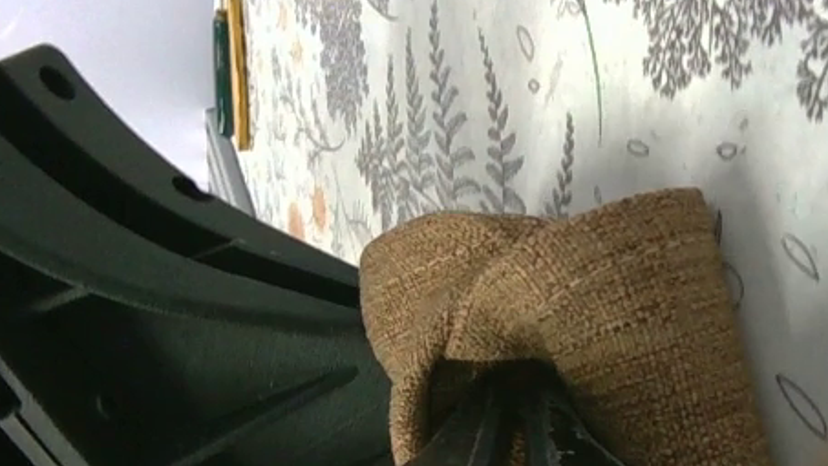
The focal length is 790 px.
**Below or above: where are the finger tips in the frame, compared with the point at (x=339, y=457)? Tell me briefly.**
In the frame, the finger tips are above the point at (x=339, y=457).

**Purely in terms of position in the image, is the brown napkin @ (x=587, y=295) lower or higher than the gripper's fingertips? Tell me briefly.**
In the image, the brown napkin @ (x=587, y=295) appears higher than the gripper's fingertips.

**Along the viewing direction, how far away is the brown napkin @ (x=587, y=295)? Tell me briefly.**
Looks like 4 inches.

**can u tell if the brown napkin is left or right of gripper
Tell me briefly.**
Easy: right.

